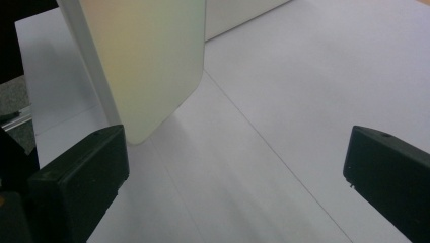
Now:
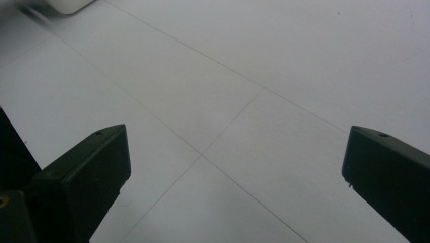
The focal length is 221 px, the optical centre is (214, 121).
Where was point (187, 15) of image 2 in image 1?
[303, 122]
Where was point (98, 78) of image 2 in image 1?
[170, 195]
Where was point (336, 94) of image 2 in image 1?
out of view
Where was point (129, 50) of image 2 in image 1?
[216, 157]
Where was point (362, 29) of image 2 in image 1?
out of view
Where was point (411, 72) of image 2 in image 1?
out of view
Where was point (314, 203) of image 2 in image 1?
out of view
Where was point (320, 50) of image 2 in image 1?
out of view
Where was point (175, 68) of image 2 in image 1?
[282, 223]
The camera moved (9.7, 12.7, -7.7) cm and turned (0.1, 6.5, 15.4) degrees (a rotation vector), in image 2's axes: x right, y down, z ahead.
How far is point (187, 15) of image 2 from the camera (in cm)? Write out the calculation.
Match in image 1: (303, 122)
Lens distortion: small
With the camera's turn undone = (303, 122) rotated by (-0.1, -6.5, -15.4) degrees = (273, 103)
Parallax in y = 103 - 15 = 88 px
Pixels from centre = 103 - 121 = -18 px
Depth = (focal length * move down - pixels from centre * move ahead) / parallax = (221 * 12.7 - (-18) * (-7.7)) / 88 = (2806.7 - 138.6) / 88 = 2668.1 / 88 = 30.3 cm
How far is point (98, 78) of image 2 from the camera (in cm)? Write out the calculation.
Match in image 1: (170, 195)
Lens distortion: small
With the camera's turn undone = (170, 195) rotated by (-0.1, -6.5, -15.4) degrees = (166, 210)
Parallax in y = 210 - 78 = 132 px
Pixels from centre = 210 - 121 = 89 px
Depth = (focal length * move down - pixels from centre * move ahead) / parallax = (221 * 12.7 - 89 * (-7.7)) / 132 = (2806.7 - (-685.3)) / 132 = 3492 / 132 = 26.5 cm
